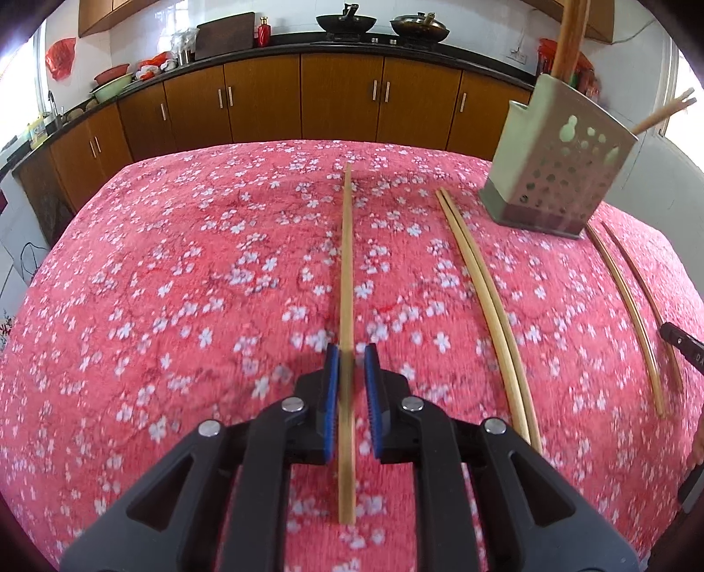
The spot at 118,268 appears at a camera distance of 154 millimetres.
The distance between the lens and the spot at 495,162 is 209 millimetres.
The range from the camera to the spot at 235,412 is 107 millimetres.
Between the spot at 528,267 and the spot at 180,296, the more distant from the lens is the spot at 528,267.
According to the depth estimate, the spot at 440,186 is 240 millimetres from the camera.
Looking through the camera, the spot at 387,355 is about 132 millimetres away.
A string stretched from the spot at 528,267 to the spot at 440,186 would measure 115 millimetres.
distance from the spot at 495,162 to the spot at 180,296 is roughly 279 millimetres
